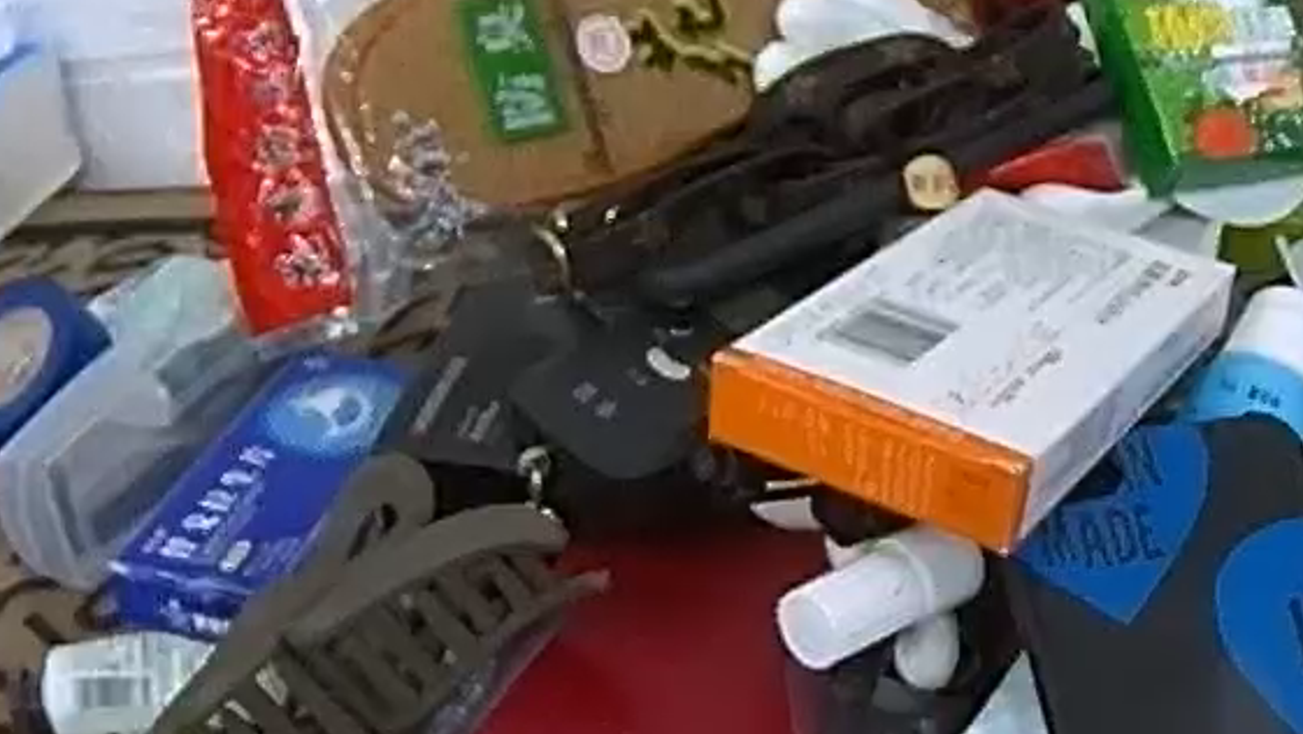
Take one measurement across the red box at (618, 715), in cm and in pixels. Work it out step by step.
Physical span ≈ 6.0 cm
Endpoints: (493, 715), (788, 715)
Apparent span = 788 - 493 = 295 px
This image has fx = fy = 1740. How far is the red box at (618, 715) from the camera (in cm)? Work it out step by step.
Distance from the camera = focal length · physical span / apparent span = 1740 · 6.0 / 295 = 35.4 cm
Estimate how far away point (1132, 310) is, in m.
0.363
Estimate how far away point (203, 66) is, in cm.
41.0
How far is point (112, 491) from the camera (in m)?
0.419
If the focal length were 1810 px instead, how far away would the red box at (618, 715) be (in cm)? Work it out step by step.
Distance from the camera = focal length · physical span / apparent span = 1810 · 6.0 / 295 = 36.8 cm
